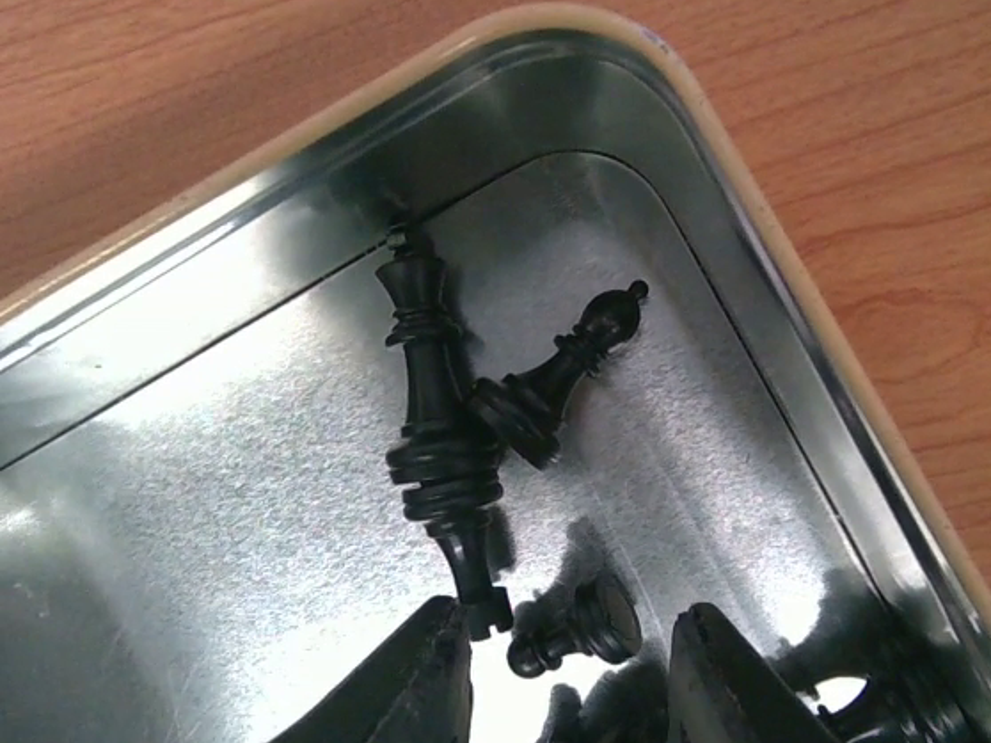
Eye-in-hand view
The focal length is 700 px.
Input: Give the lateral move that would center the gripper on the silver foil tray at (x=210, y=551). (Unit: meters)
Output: 0.074m left
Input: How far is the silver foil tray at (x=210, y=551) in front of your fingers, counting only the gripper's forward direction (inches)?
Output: 1.5in
